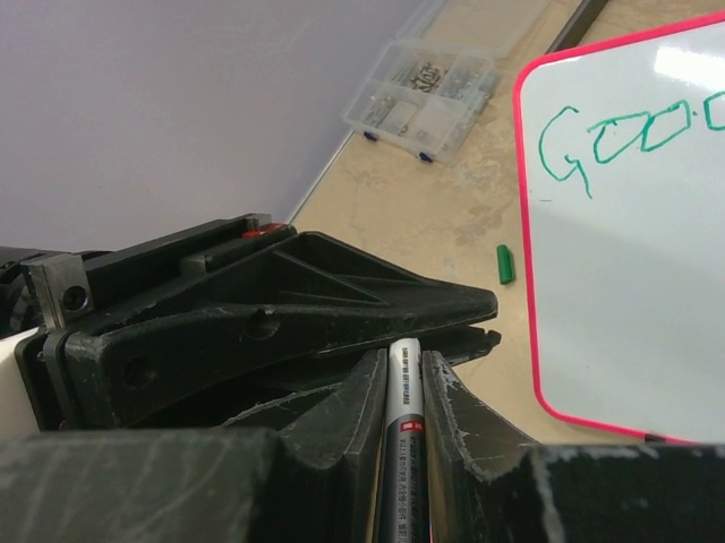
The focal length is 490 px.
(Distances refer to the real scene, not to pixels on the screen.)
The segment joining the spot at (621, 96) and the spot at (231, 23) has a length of 20 in.
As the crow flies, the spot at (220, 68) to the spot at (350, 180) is 9 in.
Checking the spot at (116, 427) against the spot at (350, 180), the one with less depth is the spot at (116, 427).
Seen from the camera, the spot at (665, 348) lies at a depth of 12 in.
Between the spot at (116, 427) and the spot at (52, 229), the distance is 25 in.
